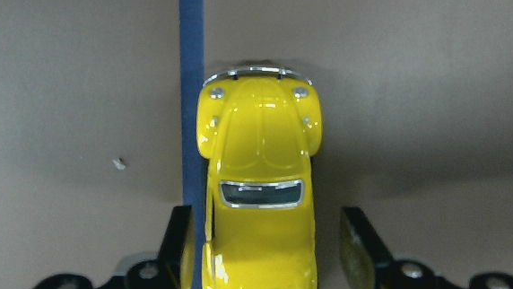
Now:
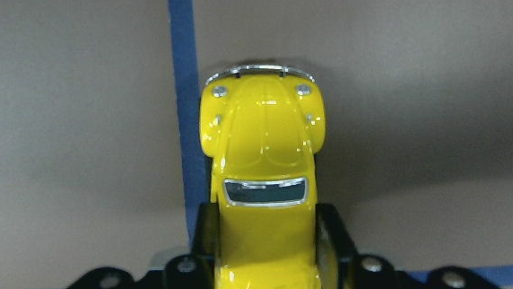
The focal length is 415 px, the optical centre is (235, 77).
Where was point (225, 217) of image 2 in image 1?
moved
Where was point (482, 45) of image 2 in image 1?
[463, 254]
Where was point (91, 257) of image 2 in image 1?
out of view
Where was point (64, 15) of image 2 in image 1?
[84, 209]
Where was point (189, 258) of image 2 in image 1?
on the gripper
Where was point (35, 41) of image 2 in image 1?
[56, 230]
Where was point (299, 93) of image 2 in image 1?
moved
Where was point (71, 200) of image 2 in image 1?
out of view
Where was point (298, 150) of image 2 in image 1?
moved
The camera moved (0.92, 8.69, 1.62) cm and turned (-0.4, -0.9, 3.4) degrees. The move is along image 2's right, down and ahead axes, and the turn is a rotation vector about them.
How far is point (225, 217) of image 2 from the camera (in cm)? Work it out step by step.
In image 1: it moved, so can't triangulate
Depth by eye ≈ 14.6 cm
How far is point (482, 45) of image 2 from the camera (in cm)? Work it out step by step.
In image 1: (463, 254)
Lens distortion: small
Corrected for the turn = (463, 254) rotated by (0.4, 0.9, -3.4) degrees = (481, 238)
Shift in y = 238 - 45 = 193 px
Pixels from centre = 238 - 77 = 161 px
Depth = (focal length · move down - pixels from centre · move ahead) / shift = (415 · 8.69 - 161 · 1.62) / 193 = (3606.35 - 260.82) / 193 = 3345.53 / 193 = 17.3 cm
